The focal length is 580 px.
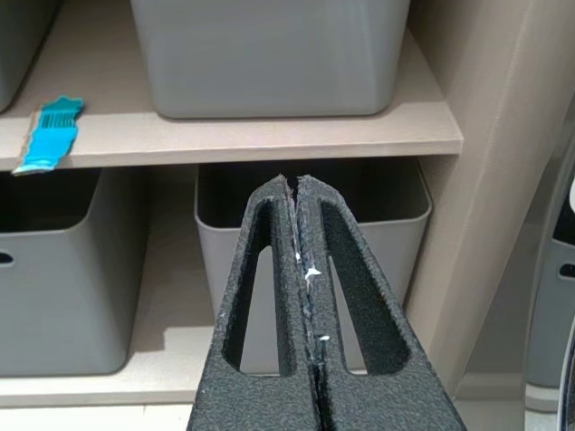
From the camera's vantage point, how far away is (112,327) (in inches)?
29.66

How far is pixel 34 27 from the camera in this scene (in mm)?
645

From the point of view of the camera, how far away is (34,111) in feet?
1.882

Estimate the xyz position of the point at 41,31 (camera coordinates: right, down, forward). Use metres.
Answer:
(-0.291, -0.217, 0.669)

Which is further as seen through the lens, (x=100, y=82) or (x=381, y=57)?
(x=100, y=82)

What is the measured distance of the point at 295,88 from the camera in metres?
0.540

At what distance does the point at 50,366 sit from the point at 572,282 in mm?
675

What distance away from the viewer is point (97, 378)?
81.3cm

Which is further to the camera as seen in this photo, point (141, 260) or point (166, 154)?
point (141, 260)

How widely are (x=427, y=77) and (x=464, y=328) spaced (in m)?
0.274

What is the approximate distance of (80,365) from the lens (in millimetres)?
793

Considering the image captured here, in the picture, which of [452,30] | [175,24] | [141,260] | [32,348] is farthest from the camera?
[141,260]

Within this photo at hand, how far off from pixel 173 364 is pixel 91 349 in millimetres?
125

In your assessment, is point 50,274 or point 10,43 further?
point 50,274

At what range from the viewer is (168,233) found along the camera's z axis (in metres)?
0.990

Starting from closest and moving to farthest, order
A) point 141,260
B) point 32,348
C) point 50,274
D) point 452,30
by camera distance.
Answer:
point 452,30 → point 50,274 → point 32,348 → point 141,260

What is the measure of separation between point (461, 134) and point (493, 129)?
0.227 feet

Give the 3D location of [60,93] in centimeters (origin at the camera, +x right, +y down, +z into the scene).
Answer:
(-24.0, -12.8, 60.0)

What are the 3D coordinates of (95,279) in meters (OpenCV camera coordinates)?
(-0.229, 0.075, 0.680)

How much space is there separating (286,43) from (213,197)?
293 mm

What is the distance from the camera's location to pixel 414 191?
0.680 metres

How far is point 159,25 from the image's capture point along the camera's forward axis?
19.36 inches

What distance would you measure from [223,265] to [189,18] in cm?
27.8
